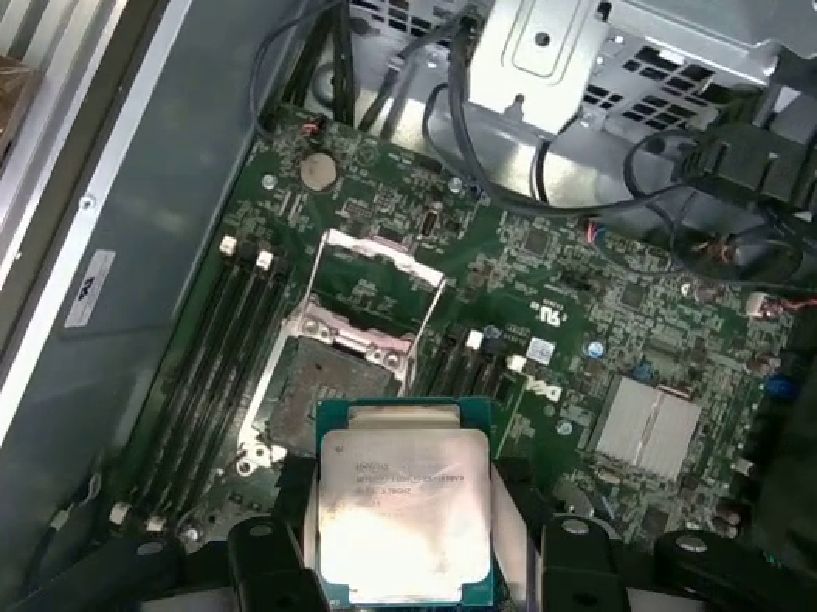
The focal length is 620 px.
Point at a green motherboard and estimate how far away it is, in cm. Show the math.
Position in the image: (557, 324)
Opposite edges: (188, 299), (718, 504)
Size in the image = sqrt((718 - 188)^2 + (504 - 299)^2) = 568 px
True size: about 30.0 cm
Depth = focal length * true size / size in the image = 620 * 30.0 / 568 = 32.7 cm
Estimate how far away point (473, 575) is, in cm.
15.3
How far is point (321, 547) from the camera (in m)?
0.15
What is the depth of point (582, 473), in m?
0.32
